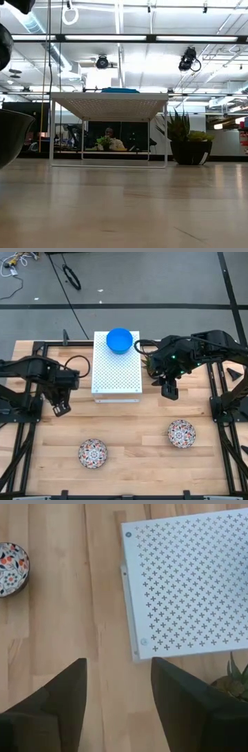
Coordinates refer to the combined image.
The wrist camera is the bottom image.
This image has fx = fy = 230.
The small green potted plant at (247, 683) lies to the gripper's right.
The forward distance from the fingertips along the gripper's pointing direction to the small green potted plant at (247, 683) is 19.1 cm.
